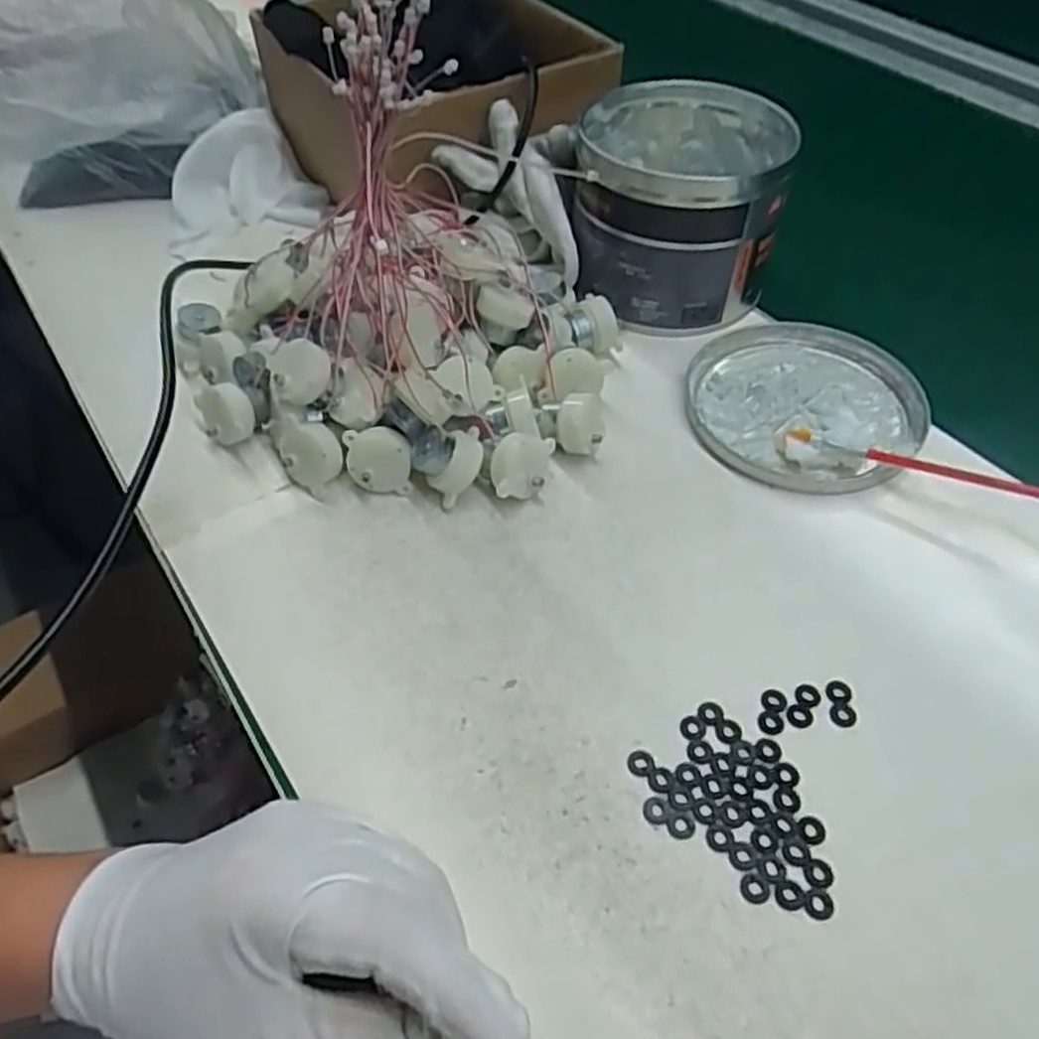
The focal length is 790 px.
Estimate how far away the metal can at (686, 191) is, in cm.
50.3
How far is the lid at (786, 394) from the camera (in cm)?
45.6
